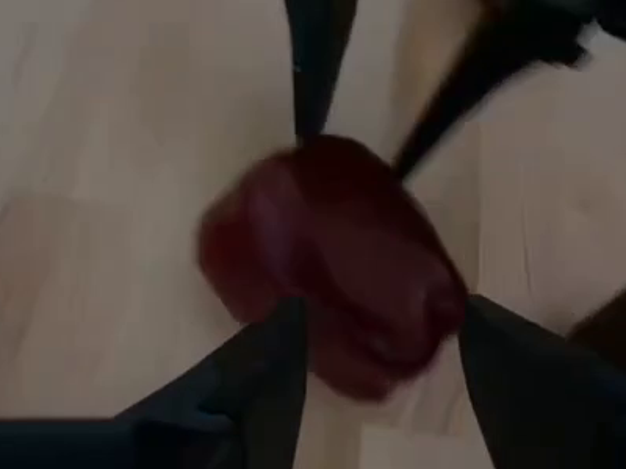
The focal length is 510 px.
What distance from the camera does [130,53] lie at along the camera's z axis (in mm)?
210

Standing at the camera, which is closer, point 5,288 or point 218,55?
point 5,288

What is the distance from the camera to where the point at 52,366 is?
16.7 centimetres

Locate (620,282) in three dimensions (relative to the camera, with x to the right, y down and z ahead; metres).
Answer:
(0.150, 0.023, 0.238)

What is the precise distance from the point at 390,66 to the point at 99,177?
0.461 feet

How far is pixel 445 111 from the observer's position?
0.509 ft

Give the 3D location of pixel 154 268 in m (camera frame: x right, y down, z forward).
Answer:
(-0.056, 0.012, 0.185)

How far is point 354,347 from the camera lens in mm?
133

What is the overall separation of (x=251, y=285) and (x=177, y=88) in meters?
0.108

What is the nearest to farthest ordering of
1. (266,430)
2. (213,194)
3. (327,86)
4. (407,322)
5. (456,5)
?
1. (266,430)
2. (407,322)
3. (327,86)
4. (213,194)
5. (456,5)

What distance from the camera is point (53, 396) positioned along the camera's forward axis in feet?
0.539

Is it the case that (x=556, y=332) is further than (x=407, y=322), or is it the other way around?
(x=556, y=332)

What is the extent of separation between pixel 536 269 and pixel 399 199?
0.118 meters

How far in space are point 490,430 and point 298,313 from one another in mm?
40

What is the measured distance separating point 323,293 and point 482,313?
49 millimetres

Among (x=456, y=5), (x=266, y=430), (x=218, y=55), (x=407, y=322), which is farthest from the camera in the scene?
(x=456, y=5)

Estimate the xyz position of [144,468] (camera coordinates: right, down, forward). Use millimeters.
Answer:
(-12, 17, 37)

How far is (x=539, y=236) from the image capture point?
0.233 meters

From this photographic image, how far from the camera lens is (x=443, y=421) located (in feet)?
0.635

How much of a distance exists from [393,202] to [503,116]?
0.142 metres

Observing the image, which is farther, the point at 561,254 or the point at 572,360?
the point at 561,254

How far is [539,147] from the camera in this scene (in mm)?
251

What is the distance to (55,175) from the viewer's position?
0.187 metres
